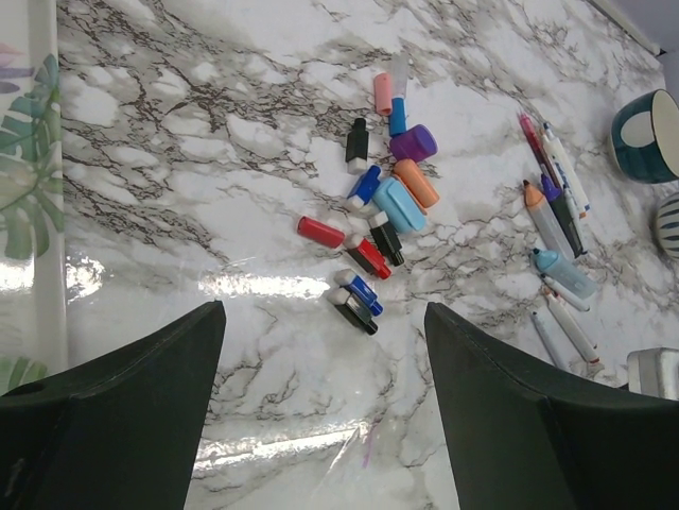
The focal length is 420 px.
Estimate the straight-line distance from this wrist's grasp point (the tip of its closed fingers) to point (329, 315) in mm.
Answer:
132

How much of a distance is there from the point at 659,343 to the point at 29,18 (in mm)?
715

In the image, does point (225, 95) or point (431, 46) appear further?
point (431, 46)

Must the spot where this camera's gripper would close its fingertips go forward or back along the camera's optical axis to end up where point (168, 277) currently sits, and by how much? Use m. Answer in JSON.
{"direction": "forward", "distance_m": 0.078}

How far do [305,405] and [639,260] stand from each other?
520 millimetres

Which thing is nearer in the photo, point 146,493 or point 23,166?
point 146,493

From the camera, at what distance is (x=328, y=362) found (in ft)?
0.901

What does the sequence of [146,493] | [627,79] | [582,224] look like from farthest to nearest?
[627,79]
[582,224]
[146,493]

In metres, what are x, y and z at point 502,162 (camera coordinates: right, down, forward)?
(0.159, -0.097, 0.411)

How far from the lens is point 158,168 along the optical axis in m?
0.232

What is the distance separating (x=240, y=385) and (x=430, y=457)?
0.533 feet

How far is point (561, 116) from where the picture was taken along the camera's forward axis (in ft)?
1.609

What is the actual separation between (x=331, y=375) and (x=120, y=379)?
203 mm

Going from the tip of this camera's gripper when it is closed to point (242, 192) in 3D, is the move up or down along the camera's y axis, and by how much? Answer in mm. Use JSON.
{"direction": "up", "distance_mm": 60}

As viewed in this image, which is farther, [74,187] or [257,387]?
[257,387]

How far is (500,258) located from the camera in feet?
1.276

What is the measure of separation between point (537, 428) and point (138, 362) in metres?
0.081

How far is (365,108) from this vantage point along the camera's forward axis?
322mm

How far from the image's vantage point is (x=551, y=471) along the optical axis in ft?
0.210

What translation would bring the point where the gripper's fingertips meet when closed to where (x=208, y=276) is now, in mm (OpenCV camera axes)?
(-71, -9, 90)

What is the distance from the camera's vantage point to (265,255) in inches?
10.26

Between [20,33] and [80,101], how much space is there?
3.6 cm

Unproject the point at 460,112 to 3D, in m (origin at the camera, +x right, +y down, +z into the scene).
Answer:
(0.111, -0.138, 0.386)

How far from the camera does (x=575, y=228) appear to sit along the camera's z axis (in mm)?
446

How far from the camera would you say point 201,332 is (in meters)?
0.128

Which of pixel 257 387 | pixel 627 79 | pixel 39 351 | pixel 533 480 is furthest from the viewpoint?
pixel 627 79

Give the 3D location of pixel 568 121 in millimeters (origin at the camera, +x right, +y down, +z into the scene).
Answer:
(272, -167, 497)
